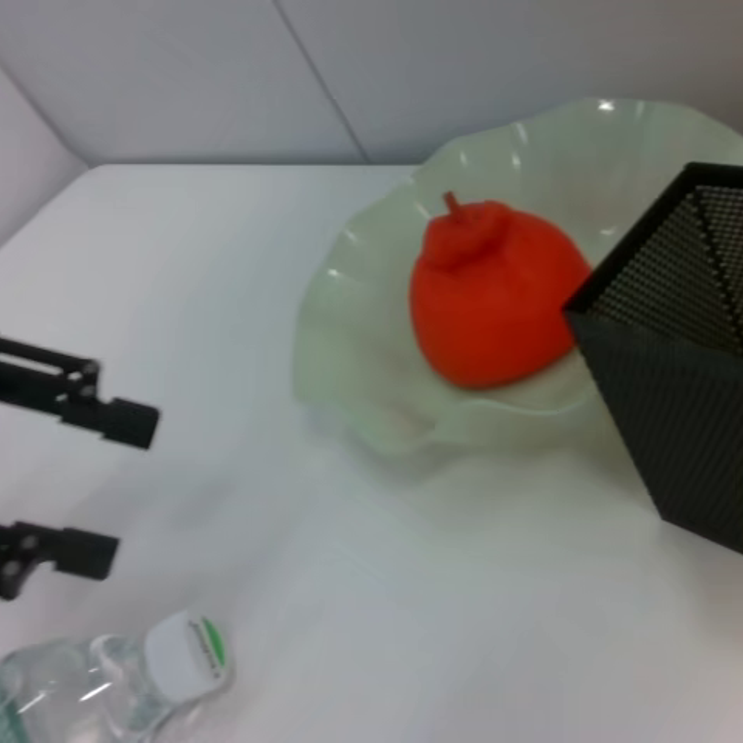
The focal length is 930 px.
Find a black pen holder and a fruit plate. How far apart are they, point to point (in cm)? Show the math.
Black pen holder: pixel (714, 403), depth ≈ 26.1 cm
Fruit plate: pixel (359, 356), depth ≈ 44.9 cm
Gap across the image ≈ 11.7 cm
Depth gap = 44.9 - 26.1 = 18.8 cm
Distance = √(gap across the image² + depth gap²) = √(11.7² + 18.8²) = 22.1 cm
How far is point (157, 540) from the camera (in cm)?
46.7
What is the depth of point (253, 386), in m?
0.528
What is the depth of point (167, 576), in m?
0.445
